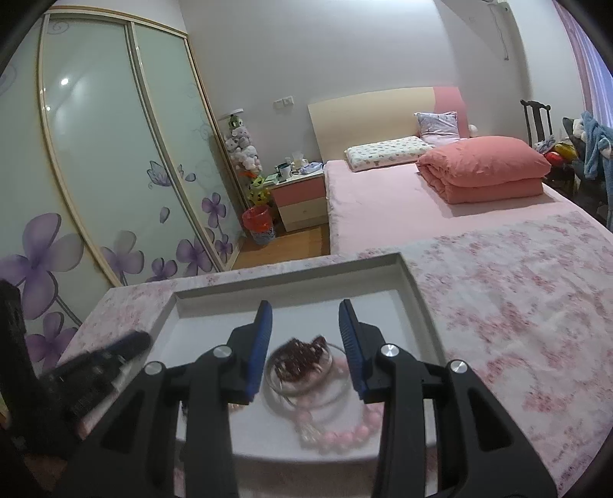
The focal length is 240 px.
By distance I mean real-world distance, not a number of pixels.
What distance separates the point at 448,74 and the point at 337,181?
1647mm

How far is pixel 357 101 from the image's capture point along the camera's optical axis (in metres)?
1.70

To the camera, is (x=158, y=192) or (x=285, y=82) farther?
(x=285, y=82)

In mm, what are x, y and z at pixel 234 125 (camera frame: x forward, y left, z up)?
(1778, 614, 1077)

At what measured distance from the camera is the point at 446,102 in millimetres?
1551

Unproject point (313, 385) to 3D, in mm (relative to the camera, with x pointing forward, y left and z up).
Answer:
(171, -7, -112)

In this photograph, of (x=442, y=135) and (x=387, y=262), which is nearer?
(x=387, y=262)

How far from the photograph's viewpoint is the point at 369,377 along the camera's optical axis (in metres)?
0.06

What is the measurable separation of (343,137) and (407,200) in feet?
3.53

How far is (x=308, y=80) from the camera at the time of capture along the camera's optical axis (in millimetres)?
1674

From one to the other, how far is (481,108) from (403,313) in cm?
260.0

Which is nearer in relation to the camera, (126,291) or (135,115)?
(126,291)

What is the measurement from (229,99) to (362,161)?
1367mm

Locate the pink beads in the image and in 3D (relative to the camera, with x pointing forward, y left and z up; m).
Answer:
[345, 436], at (0.135, -0.030, -0.141)

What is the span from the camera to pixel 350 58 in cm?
152.5

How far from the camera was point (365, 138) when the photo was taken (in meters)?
1.85

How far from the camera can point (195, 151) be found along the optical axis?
1596 mm

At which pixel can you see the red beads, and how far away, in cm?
[301,358], 19.8 cm

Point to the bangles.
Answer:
(306, 387)

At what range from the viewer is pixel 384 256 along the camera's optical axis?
263mm
